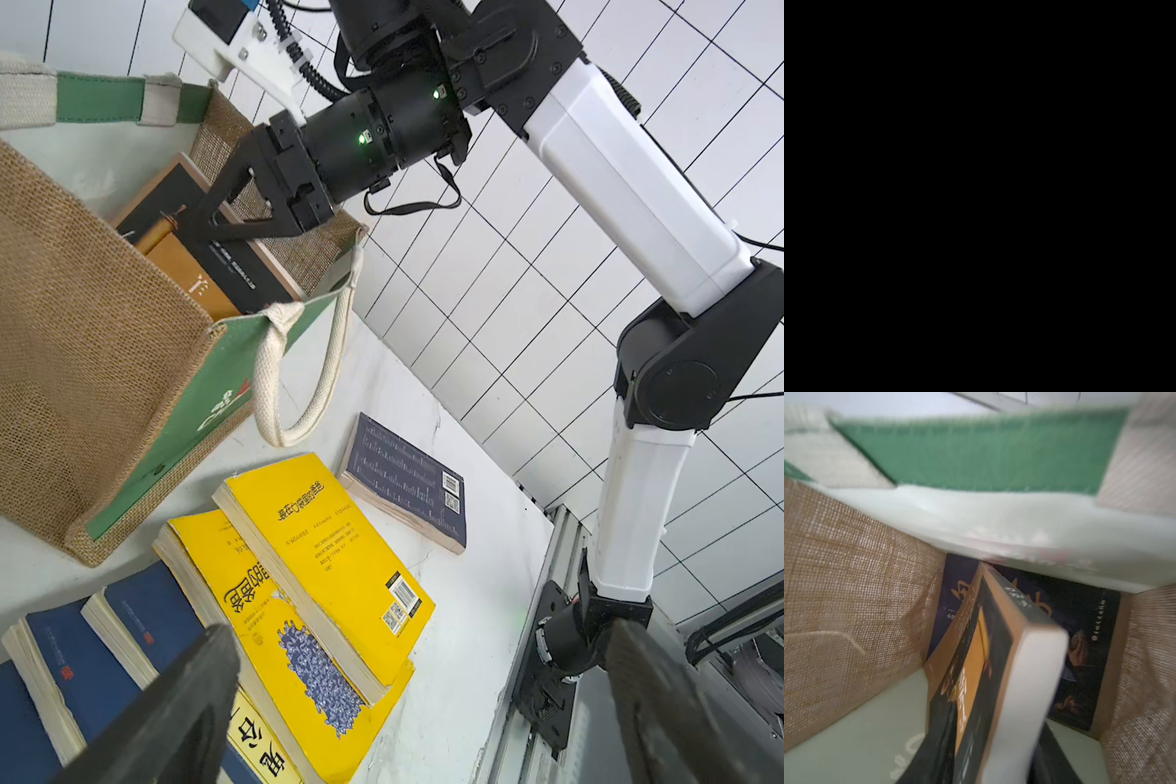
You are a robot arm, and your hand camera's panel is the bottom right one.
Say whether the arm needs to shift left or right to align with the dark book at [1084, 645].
right
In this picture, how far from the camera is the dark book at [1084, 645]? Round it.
about 24 centimeters
